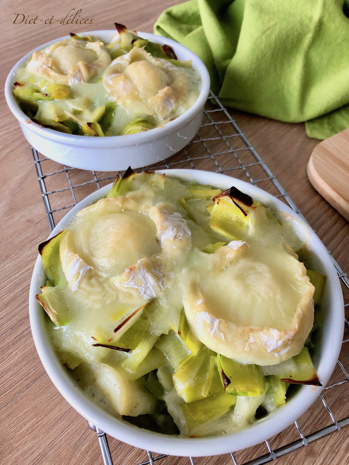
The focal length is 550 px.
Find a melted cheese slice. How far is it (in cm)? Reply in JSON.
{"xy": [250, 303], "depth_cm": 25.2}
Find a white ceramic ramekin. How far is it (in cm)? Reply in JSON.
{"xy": [220, 441], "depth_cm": 23.9}
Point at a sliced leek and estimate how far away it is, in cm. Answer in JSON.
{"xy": [295, 369], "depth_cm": 25.5}
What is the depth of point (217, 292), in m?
0.26
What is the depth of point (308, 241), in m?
0.30
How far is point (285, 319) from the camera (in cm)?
25.2
